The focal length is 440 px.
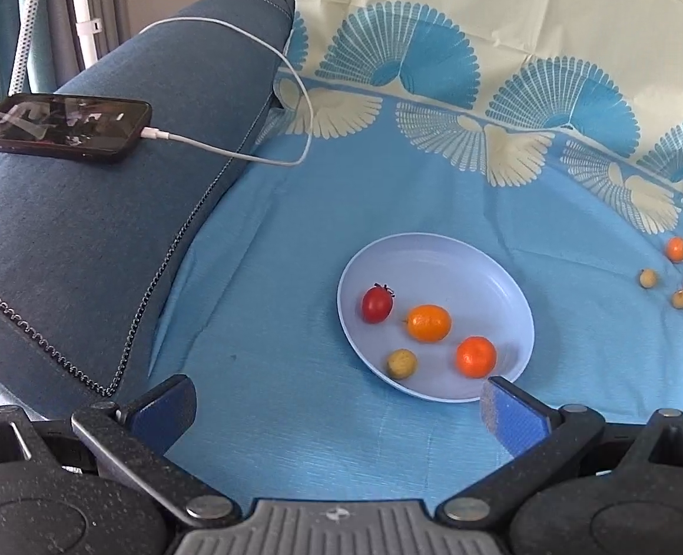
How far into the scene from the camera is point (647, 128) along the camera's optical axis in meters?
0.564

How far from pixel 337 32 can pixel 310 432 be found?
1.830 ft

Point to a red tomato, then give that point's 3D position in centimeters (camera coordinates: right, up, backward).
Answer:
(377, 303), at (3.2, -2.3, -39.1)

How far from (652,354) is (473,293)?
0.241 m

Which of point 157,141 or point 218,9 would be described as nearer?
point 157,141

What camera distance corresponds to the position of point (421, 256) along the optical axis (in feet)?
1.492

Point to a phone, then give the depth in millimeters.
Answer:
[63,126], 282 millimeters

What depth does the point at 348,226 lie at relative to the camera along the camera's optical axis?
48.4 centimetres

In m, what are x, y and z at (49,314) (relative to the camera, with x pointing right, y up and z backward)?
(-0.183, -0.024, -0.231)

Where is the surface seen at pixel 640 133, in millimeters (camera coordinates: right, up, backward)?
(489, 235, -566)

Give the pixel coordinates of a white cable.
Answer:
(269, 47)

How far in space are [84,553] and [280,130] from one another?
599mm

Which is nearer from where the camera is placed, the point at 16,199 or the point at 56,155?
the point at 16,199

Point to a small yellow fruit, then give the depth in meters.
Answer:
(402, 364), 0.357 meters

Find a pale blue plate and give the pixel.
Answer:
(501,287)

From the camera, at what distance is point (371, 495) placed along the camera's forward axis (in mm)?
301

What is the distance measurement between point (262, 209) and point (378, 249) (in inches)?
5.52

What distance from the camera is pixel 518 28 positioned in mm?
561

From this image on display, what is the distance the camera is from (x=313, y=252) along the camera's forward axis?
17.77 inches

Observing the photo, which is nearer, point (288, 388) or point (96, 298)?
point (96, 298)

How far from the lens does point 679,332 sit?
1.439ft

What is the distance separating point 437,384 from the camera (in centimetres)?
36.4
